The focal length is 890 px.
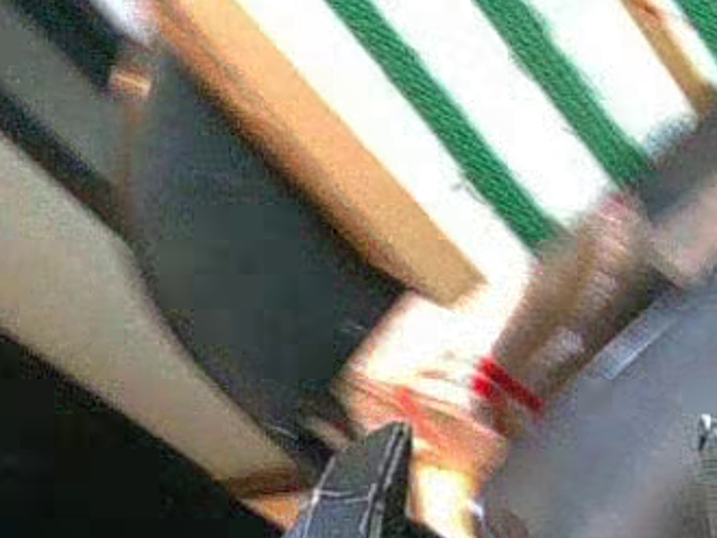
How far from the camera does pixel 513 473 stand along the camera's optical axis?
1.823 ft

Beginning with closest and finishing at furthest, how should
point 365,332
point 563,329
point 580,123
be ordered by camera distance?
point 580,123 < point 365,332 < point 563,329

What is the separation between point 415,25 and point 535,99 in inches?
1.97

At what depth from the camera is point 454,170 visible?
0.316m

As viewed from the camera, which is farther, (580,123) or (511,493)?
(511,493)

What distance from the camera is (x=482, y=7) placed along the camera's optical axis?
0.309 meters

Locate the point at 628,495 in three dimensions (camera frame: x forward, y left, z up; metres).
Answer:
(0.506, -0.162, -0.135)

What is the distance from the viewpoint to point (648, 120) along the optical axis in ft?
1.072

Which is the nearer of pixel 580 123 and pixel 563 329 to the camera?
pixel 580 123

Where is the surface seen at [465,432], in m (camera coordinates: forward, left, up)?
(0.860, -0.107, -0.161)

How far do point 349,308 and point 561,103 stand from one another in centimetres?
14.9

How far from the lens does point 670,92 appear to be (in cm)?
32.6

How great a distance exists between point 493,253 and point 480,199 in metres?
0.021

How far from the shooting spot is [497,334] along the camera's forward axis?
84.2 centimetres

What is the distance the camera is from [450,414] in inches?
33.62

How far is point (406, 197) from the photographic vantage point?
314mm

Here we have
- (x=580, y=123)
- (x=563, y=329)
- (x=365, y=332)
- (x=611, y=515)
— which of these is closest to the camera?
(x=580, y=123)

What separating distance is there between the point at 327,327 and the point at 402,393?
472 millimetres

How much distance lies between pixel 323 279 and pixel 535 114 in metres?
0.140

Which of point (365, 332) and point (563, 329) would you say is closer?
point (365, 332)

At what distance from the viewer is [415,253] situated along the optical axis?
31.8 centimetres

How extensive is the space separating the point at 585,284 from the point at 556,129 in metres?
0.615

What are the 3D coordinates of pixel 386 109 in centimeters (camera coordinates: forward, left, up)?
(30.9, -1.1, 5.4)
